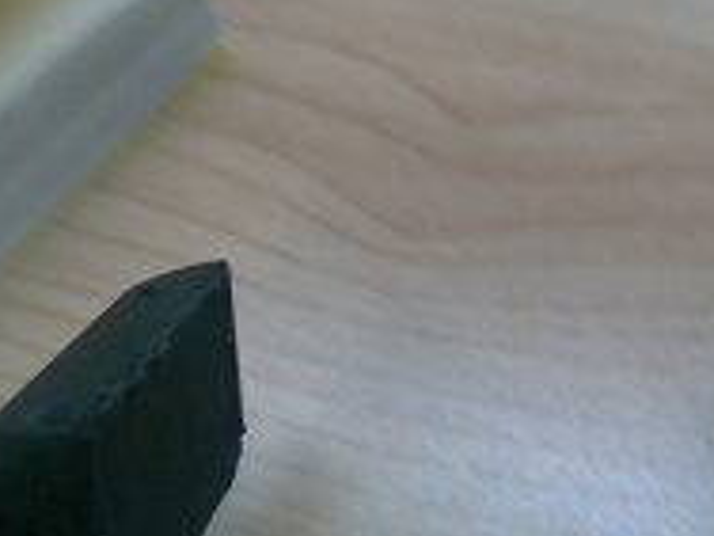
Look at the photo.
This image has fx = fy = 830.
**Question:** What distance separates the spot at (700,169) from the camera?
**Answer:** 5.2 in.

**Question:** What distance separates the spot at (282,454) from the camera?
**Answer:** 4.7 in.

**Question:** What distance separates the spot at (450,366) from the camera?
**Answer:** 4.8 in.

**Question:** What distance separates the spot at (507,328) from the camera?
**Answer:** 4.9 in.

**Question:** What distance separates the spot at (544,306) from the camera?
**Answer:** 4.9 in.

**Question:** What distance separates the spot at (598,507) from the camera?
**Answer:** 4.2 in.

